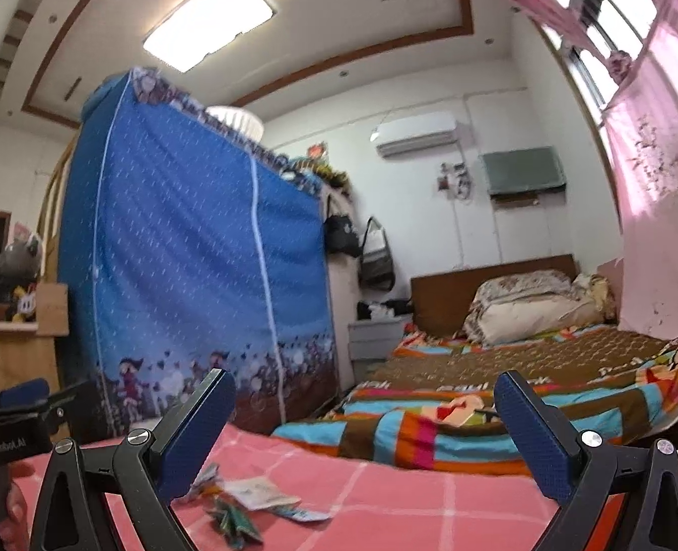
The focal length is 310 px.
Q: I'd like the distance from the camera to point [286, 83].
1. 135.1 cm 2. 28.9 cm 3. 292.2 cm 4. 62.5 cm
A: 3.
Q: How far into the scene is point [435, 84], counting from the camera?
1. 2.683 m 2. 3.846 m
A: 1.
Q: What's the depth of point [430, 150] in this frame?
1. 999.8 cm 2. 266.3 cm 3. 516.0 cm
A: 2.
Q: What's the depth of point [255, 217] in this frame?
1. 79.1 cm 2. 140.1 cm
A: 2.
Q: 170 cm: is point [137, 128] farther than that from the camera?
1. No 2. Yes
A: 1.
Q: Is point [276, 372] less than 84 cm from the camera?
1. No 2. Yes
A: 1.
